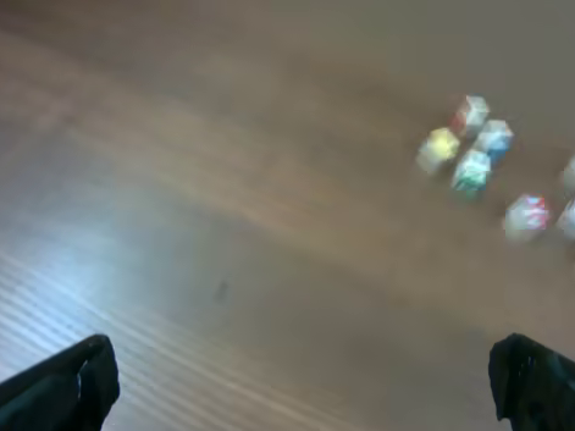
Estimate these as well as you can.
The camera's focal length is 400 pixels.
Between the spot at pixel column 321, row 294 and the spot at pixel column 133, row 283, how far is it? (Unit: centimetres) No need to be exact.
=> Close to 16 centimetres.
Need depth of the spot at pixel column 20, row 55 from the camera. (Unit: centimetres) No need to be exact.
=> The spot at pixel column 20, row 55 sits about 45 centimetres away.
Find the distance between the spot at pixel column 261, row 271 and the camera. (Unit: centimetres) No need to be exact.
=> Close to 36 centimetres.
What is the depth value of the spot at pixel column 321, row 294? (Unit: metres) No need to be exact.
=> Approximately 0.36 metres.
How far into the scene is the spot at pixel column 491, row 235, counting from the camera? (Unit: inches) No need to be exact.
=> About 18 inches.
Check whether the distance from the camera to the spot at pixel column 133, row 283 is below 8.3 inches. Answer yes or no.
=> No
